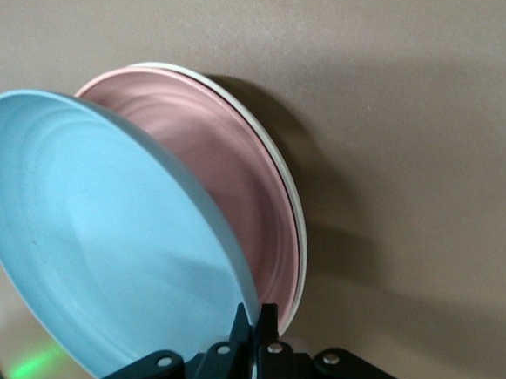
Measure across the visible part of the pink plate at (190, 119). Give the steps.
Physical span ≈ 14.5 cm
Edge pixels: (126, 67), (299, 268)
Apparent span = √((299 − 126)² + (268 − 67)²) = 265 px
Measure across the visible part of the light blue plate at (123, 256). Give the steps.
Physical span ≈ 16.2 cm
Edge pixels: (21, 90), (184, 357)
Apparent span = √((184 − 21)² + (357 − 90)²) = 313 px
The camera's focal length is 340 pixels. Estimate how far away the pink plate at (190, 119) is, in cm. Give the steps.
Depth = focal length × physical span / apparent span = 340 × 14.5 / 265 = 18.6 cm
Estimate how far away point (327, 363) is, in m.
0.11
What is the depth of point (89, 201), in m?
0.19
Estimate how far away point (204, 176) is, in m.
0.20
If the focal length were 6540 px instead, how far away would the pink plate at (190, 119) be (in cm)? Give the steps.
Depth = focal length × physical span / apparent span = 6540 × 14.5 / 265 = 357.8 cm
